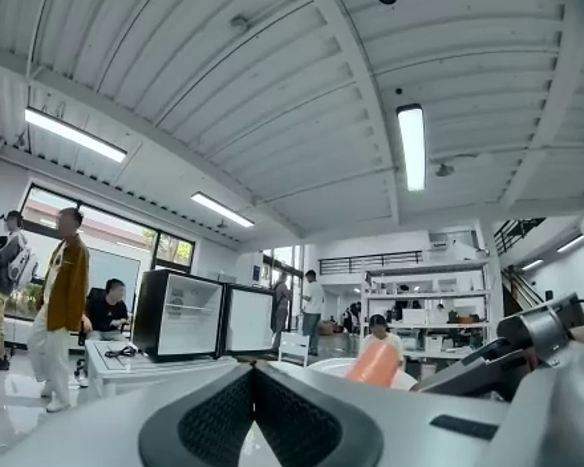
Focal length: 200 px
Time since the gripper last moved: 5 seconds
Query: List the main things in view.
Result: People, mini fridge, tables, shelves, chair, orange object, ceiling lights, gripper
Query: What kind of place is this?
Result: A large indoor workshop or lab
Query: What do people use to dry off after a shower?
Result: A towel
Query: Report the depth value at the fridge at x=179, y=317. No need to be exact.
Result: 102 centimeters
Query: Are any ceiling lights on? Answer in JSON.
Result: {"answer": "yes"}
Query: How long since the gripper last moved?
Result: The gripper last moved 5 seconds ago.
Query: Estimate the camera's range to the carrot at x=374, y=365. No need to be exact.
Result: 17 centimeters
